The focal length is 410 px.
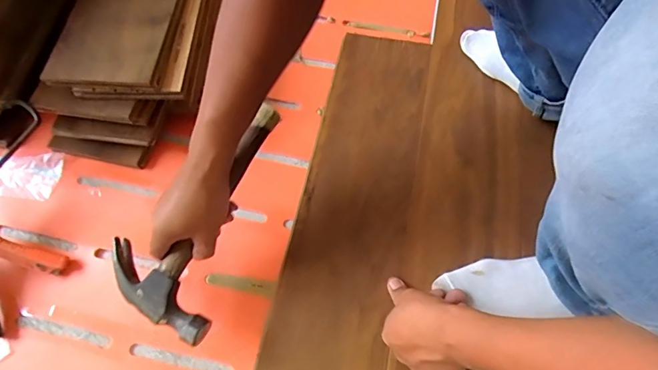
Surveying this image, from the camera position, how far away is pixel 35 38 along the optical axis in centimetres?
65.3

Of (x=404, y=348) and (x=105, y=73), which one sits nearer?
(x=404, y=348)

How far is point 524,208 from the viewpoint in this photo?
57.1cm

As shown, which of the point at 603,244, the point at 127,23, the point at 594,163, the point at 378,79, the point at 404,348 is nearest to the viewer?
the point at 594,163

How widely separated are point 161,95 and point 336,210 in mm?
290

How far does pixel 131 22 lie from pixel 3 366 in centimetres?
46.9

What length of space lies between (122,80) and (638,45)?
56.1cm

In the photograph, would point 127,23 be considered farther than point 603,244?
Yes

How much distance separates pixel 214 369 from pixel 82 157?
1.227 ft

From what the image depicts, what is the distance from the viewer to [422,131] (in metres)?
0.622

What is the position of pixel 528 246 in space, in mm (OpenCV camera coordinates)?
(266, 81, 550)

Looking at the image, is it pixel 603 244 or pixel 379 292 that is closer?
pixel 603 244

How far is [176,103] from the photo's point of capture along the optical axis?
613 mm

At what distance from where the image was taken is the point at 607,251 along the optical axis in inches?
7.95

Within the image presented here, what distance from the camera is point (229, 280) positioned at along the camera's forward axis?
55.0 cm

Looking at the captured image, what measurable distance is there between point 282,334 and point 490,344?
0.821 feet

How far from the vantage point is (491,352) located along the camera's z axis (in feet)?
1.141

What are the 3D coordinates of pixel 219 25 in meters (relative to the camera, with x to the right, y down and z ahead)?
(-0.106, -0.154, 0.399)

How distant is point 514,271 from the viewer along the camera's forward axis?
49.7 cm

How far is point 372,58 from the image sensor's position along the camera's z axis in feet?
2.226

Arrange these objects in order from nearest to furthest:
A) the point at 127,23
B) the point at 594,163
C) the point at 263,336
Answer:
1. the point at 594,163
2. the point at 263,336
3. the point at 127,23

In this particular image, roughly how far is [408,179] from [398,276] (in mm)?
138

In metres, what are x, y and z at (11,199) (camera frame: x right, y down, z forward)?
(-0.453, 0.020, 0.590)
